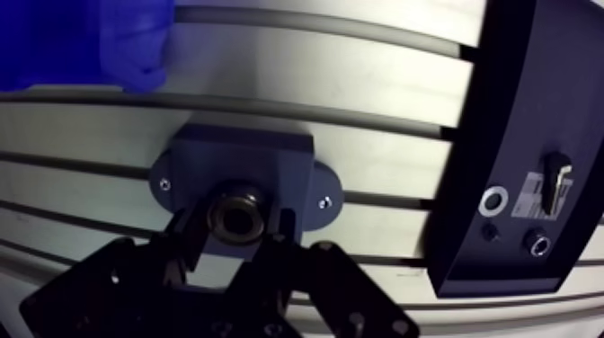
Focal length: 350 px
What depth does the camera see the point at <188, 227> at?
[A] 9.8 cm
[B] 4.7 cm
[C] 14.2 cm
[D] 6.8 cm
C

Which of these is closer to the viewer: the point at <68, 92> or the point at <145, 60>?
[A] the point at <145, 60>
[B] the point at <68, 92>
A

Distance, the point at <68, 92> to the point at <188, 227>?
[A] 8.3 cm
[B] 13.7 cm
B

